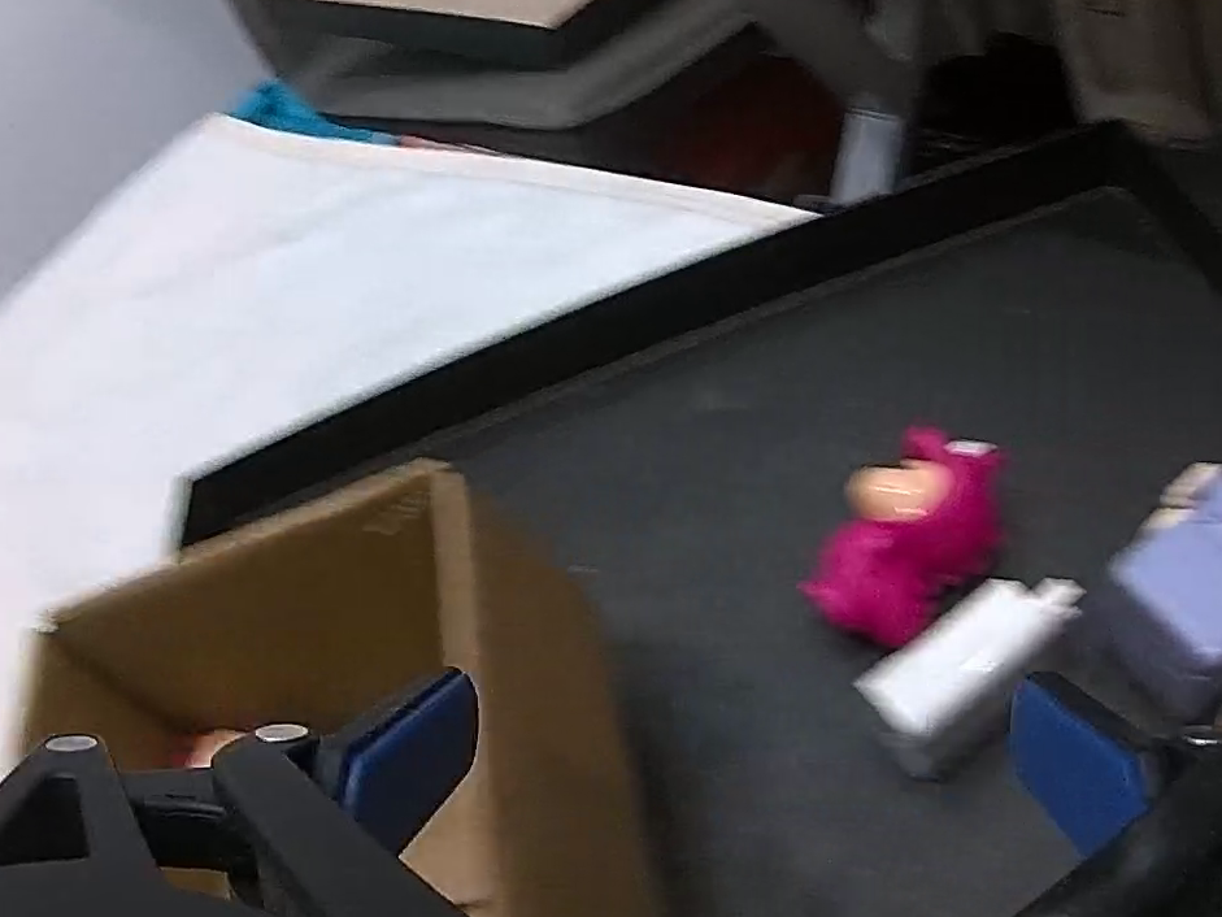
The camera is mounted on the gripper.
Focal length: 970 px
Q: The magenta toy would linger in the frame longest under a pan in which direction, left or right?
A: right
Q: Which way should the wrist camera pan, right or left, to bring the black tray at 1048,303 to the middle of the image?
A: right
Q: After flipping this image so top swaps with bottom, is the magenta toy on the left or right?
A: right
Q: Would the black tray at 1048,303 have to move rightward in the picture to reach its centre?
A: no
